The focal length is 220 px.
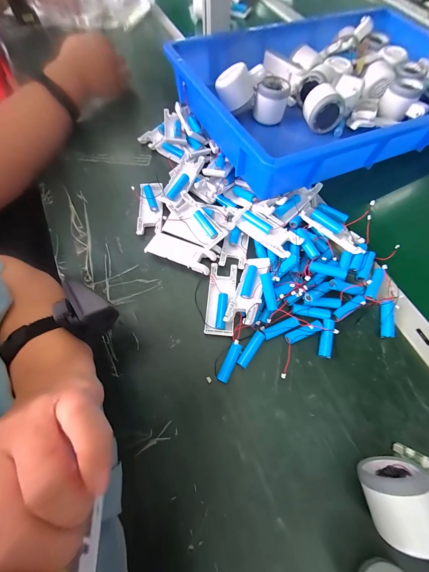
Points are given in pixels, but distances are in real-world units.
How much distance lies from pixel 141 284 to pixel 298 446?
292mm

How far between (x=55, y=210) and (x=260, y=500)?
0.503 metres

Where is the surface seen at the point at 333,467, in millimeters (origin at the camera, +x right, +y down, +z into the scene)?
(133, 203, 246)

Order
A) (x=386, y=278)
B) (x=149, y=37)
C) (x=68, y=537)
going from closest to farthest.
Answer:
(x=68, y=537) → (x=386, y=278) → (x=149, y=37)

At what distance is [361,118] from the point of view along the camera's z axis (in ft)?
1.298

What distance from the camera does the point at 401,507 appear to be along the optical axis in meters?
0.191

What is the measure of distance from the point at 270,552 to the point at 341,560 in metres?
0.069

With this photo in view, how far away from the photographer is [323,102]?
0.368 metres

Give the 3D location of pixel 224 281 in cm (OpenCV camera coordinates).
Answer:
(1.5, -0.7, 32.9)

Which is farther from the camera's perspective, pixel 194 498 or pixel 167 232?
pixel 167 232

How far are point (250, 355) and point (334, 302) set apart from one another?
0.140 meters

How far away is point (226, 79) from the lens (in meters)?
0.365

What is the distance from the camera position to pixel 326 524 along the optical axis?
0.741 feet

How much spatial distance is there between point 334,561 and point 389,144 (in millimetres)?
517

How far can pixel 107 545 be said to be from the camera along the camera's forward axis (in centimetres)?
18.5

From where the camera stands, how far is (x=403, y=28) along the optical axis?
49.4cm

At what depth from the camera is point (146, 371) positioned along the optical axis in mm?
289

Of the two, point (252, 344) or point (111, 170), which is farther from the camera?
point (111, 170)

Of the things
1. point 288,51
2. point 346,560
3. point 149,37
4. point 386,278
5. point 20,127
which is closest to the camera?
point 346,560

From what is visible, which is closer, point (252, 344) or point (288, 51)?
point (252, 344)

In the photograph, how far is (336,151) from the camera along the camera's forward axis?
11.28 inches

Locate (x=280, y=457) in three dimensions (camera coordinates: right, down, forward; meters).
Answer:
(0.075, 0.196, 0.252)

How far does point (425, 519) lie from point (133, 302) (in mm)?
367
